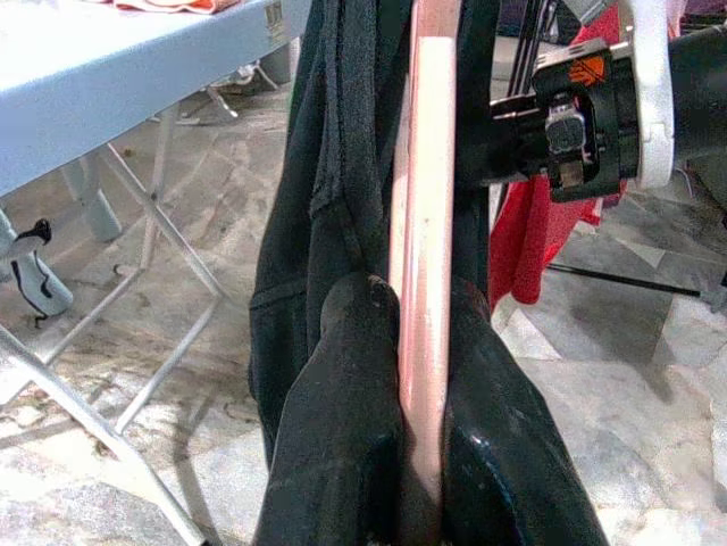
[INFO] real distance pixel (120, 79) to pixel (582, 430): 0.95 m
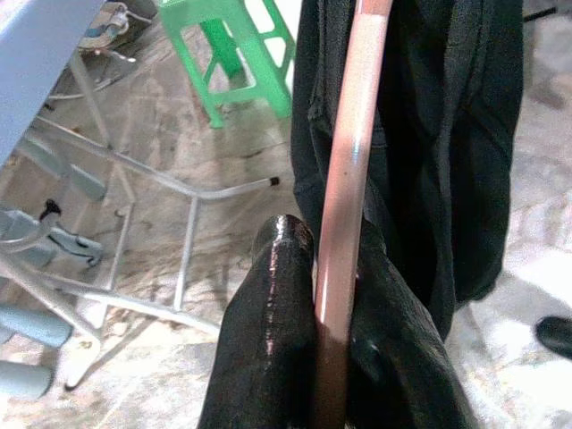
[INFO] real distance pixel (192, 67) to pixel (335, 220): 1.22 m
